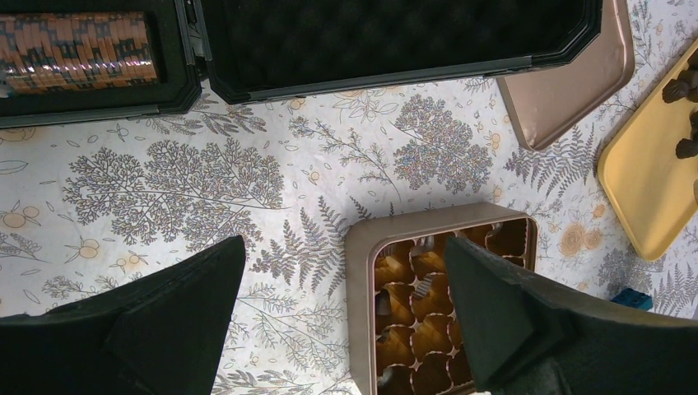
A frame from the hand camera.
[INFO] the black case @ (x=286, y=48) offset left or right of the fingertips (cm; positive means right): -3.8
[INFO] the black case @ (x=286, y=48) forward offset from the jaw tips along the tool axis (cm): 13.2
